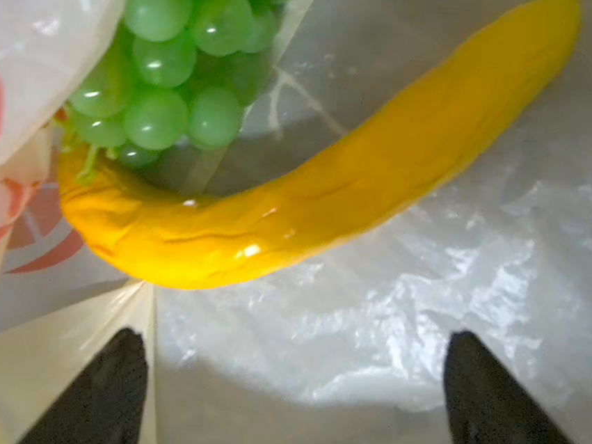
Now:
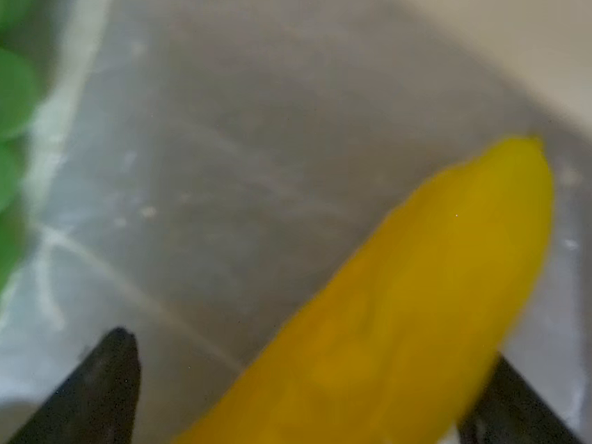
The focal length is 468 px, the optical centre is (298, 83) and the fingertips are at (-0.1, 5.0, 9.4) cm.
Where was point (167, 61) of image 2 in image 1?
out of view
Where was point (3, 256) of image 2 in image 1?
[256, 81]
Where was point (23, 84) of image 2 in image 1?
out of view
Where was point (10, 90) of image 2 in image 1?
out of view
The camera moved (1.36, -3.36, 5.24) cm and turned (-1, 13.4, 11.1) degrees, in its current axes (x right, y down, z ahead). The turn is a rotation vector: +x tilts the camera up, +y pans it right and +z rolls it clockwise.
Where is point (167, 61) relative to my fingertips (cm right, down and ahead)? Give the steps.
Same point in image 1: out of view, so can't triangulate
Depth by eye ~ 10.2 cm
Right of the camera = (x - centre x) * depth / focal length = (167 - 298) * 10.2 / 468 = -2.9 cm
Down from the camera = (y - centre y) * depth / focal length = (61 - 83) * 10.2 / 468 = -0.5 cm
From the fingertips = (right, down, depth) - fingertips = (-2.9, -0.5, 10.2) - (-0.1, 5.0, 9.4) = (-2.8, -5.5, 0.8) cm
Between the fingers? no
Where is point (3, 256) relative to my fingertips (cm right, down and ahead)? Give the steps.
Same point in image 1: (256, 81)
Lens distortion: small
Without the rotation = (256, 81) rotated by (1, -13.4, -11.1) degrees = (141, 92)
Disparity in y = 92 - 256 = -164 px
Pixels from centre = 92 - 83 = 9 px
Depth = (focal length * move down - pixels from centre * move ahead) / disparity = (468 * (-3.36) - 9 * 5.24) / (-164) = (-1572.48 - 47.16) / (-164) = -1619.64 / (-164) = 9.9 cm
Right of the camera ~ -6.2 cm
Down from the camera ~ 3.4 cm
From the fingertips = (right, down, depth) - fingertips = (-6.2, 3.4, 9.9) - (-0.1, 5.0, 9.4) = (-6.1, -1.6, 0.5) cm
Between the fingers? no
